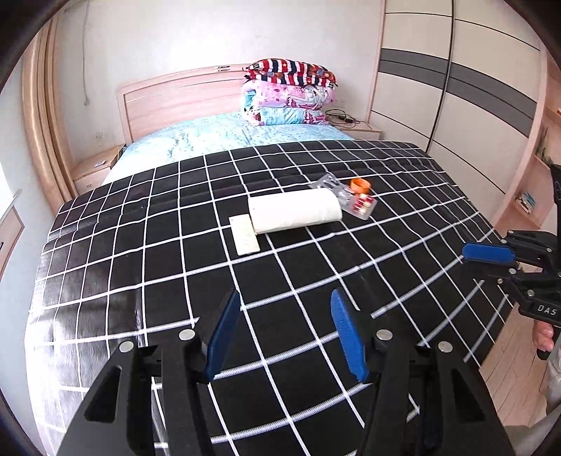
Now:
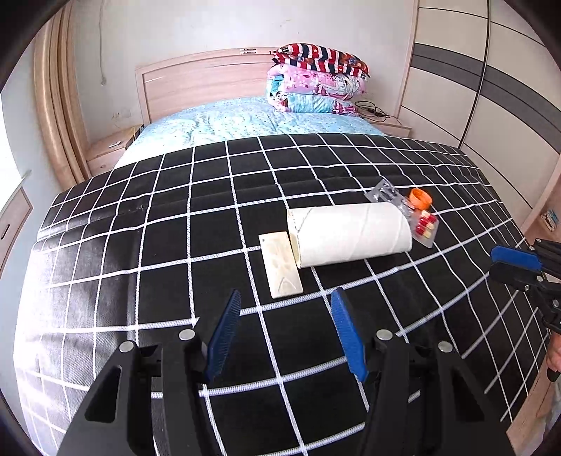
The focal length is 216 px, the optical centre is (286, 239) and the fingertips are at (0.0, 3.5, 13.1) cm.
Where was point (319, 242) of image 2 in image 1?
[269, 216]
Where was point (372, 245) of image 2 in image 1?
[308, 216]
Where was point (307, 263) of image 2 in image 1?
[261, 231]
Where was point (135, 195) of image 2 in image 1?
[136, 199]
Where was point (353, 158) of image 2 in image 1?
[306, 160]
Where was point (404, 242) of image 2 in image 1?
[334, 213]
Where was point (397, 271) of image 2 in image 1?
[334, 236]
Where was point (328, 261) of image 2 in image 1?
[276, 228]
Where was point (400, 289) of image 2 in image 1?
[337, 248]
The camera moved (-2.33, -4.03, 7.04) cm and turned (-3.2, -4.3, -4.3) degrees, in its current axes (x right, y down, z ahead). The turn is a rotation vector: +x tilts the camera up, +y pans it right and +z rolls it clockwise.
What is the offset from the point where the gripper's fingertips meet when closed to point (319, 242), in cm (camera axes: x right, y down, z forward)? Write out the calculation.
In image 1: (269, 216)
Lens distortion: small
Corrected for the turn = (269, 216) rotated by (3.2, 4.3, 4.3) degrees = (287, 203)
Parallax in y = 203 - 242 = -39 px
Pixels from centre = 203 - 239 = -36 px
Depth = (focal length * move down - pixels from centre * move ahead) / parallax = (216 * (-4.03) - (-36) * 7.04) / (-39) = (-870.48 - (-253.44)) / (-39) = -617.04 / (-39) = 15.8 cm
Right of the camera = (x - centre x) * depth / focal length = (319 - 286) * 15.8 / 216 = 2.4 cm
Down from the camera = (y - centre y) * depth / focal length = (242 - 239) * 15.8 / 216 = 0.2 cm
Offset = (right, down, depth) - fingertips = (2.4, 0.2, 15.8) - (0.0, 3.5, 13.1) = (2.4, -3.3, 2.7) cm
Between the fingers? no
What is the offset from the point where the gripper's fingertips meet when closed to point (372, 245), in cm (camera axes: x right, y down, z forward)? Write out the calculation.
In image 1: (308, 216)
Lens distortion: too large to triangulate
Estimated depth ≈ 15.5 cm
Right of the camera ≈ 6.6 cm
Down from the camera ≈ 0.4 cm
Offset = (right, down, depth) - fingertips = (6.6, 0.4, 15.5) - (0.0, 3.5, 13.1) = (6.6, -3.1, 2.4) cm
Between the fingers? no
